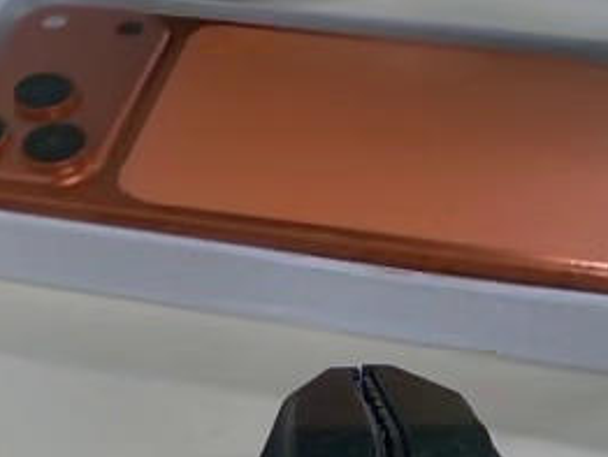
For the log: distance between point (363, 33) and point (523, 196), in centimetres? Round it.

Roughly 7 cm.

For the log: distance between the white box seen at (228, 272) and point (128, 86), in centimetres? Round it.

Roughly 6 cm.

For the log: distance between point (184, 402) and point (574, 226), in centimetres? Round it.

Roughly 9 cm.

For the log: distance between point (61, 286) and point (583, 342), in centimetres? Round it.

Roughly 11 cm.

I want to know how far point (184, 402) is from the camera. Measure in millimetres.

Roughly 186 mm.

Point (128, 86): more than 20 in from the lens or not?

Nope.

